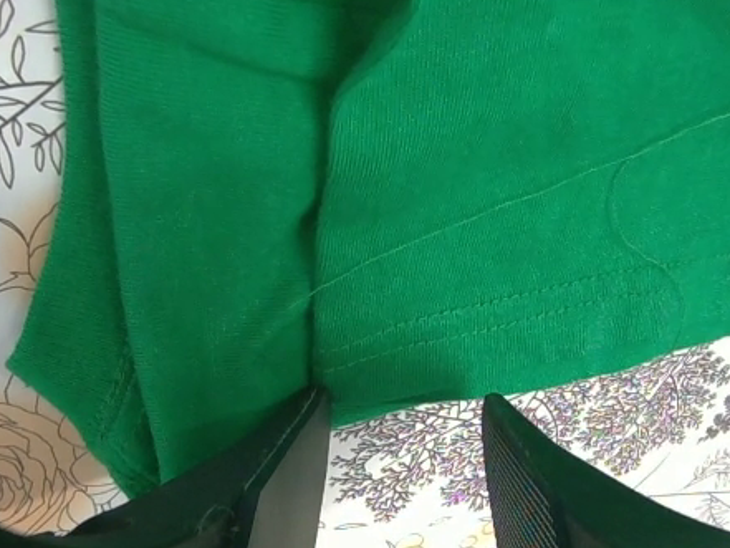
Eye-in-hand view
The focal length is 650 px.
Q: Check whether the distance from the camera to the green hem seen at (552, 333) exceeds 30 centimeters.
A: No.
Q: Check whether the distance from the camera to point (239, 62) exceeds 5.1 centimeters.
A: Yes.
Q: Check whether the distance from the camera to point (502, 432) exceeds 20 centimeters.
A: No.
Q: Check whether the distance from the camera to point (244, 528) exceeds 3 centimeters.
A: Yes.
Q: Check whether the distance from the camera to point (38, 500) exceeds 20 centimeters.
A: No.
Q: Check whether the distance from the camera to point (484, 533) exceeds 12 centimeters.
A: Yes.
